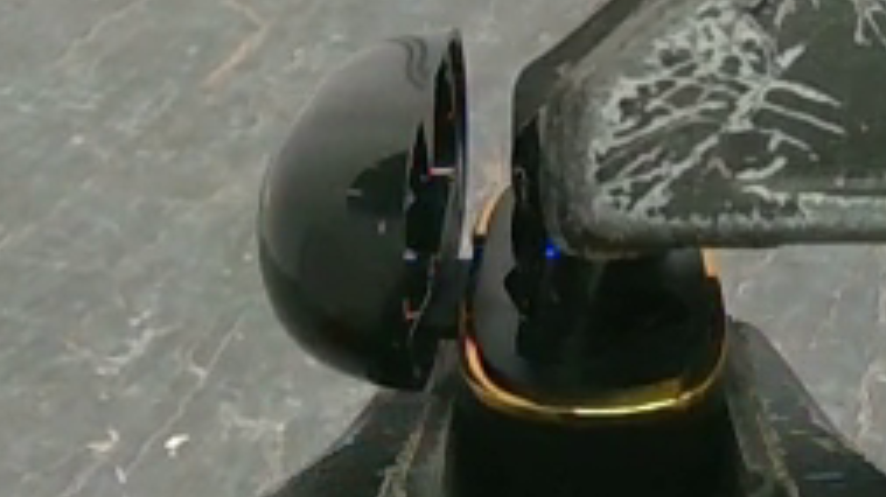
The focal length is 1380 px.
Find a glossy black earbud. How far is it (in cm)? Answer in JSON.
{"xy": [365, 180], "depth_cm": 11.0}
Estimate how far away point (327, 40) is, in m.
0.777
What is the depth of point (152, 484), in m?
0.471
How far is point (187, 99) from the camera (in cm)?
70.3
